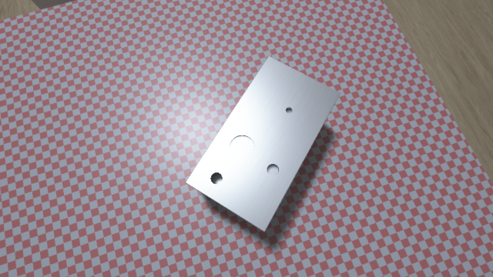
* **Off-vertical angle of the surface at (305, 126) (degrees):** 90
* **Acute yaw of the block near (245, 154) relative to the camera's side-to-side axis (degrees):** 59
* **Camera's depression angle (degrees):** 74
